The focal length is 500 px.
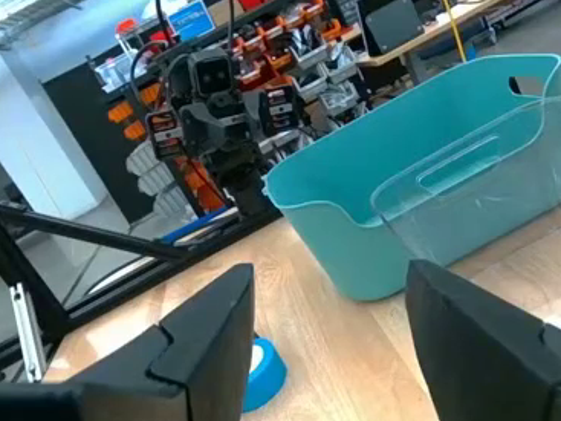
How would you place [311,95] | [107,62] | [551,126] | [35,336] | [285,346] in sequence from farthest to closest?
[107,62]
[311,95]
[35,336]
[285,346]
[551,126]

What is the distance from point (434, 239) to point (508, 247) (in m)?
0.064

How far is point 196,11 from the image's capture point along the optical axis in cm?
238.9

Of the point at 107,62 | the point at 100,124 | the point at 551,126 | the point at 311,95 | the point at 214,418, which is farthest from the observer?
the point at 100,124

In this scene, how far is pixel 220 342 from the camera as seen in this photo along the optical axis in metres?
0.072

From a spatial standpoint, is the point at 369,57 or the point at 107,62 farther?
the point at 107,62

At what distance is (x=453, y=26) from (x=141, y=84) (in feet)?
5.422

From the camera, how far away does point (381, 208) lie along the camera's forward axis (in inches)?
15.13

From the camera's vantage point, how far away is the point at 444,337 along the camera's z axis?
0.284 feet

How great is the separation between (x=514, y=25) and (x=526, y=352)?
555.9 cm

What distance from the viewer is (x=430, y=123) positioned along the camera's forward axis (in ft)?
1.855

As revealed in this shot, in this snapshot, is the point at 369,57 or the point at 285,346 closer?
the point at 285,346

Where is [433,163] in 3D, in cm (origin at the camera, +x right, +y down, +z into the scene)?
(12.1, -3.8, 38.9)

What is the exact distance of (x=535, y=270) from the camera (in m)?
0.382

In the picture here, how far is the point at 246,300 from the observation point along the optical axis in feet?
0.293

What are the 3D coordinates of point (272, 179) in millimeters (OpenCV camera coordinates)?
(-8, -33, 536)

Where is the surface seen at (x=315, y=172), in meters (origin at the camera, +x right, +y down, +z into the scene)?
(0.040, -0.044, 0.567)

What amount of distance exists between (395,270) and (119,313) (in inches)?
18.79

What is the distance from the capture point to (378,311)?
0.436 meters

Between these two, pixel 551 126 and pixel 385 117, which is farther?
pixel 385 117

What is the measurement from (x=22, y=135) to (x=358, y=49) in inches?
137.74

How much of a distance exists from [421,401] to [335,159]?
0.304 m

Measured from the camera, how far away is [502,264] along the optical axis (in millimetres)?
408
